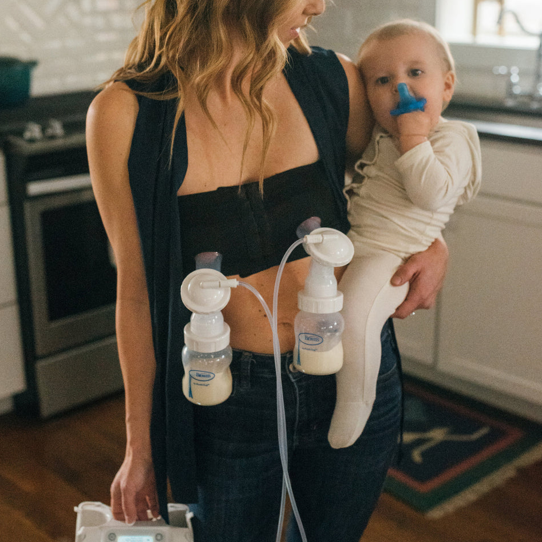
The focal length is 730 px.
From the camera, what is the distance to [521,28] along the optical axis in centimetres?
277

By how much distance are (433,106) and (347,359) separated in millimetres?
475

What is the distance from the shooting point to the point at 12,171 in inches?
94.8

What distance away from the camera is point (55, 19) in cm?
316

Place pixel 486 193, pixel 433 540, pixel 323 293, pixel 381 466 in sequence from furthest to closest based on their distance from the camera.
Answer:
1. pixel 486 193
2. pixel 433 540
3. pixel 381 466
4. pixel 323 293

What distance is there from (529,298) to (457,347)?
0.36 metres

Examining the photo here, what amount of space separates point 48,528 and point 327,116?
1570 millimetres

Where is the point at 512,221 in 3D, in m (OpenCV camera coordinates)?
(0.79, -0.16, 2.41)

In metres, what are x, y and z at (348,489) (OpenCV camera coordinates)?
(0.12, 0.34, 1.13)

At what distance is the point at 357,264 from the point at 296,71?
320 millimetres

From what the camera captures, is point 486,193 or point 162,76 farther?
point 486,193

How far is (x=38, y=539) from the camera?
81.7 inches

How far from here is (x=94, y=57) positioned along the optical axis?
336 centimetres

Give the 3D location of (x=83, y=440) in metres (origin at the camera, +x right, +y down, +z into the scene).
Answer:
(-0.66, 0.60, 2.57)

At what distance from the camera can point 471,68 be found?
3.05 m

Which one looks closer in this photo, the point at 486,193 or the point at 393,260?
the point at 393,260

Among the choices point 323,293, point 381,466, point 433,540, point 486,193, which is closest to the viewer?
point 323,293

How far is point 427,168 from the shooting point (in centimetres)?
116

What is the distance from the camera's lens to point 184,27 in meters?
0.99

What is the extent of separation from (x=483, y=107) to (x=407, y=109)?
1.82 metres

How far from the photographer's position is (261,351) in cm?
108

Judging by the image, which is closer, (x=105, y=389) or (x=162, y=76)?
(x=162, y=76)

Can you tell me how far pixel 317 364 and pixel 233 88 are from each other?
1.40ft
